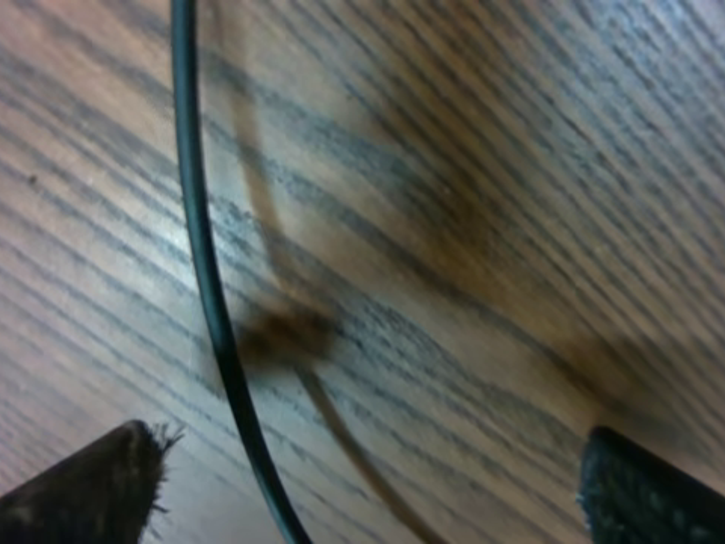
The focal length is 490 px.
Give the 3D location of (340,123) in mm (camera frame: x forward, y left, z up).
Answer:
(86, 4, 26)

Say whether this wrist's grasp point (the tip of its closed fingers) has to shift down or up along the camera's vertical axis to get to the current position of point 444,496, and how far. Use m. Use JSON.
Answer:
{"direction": "down", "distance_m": 0.017}

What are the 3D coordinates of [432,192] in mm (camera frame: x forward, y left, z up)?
(88, -13, 14)

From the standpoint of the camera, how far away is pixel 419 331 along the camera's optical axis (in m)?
0.098

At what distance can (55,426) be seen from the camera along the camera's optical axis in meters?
0.130

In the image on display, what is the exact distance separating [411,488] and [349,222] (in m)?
0.064

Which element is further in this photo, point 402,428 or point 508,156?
point 402,428

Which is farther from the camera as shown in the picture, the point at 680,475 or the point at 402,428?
the point at 402,428

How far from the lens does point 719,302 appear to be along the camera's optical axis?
0.275 ft

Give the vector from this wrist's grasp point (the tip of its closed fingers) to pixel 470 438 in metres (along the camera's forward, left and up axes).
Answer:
(0.010, -0.021, -0.002)

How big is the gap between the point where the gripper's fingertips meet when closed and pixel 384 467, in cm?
2.1

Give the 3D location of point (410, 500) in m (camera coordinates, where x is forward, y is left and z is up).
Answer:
(0.115, -0.011, -0.054)

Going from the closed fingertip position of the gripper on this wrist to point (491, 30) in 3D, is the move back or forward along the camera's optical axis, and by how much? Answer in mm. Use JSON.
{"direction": "back", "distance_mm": 19}

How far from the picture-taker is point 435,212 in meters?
0.089

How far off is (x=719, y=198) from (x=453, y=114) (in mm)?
46

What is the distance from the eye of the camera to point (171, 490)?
0.425 ft

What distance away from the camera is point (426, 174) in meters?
0.087

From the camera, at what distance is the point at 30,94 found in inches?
3.82

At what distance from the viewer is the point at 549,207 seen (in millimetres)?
84

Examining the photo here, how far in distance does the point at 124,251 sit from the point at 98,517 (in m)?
0.053

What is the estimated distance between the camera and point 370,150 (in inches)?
3.43

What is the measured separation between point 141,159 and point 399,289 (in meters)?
0.057
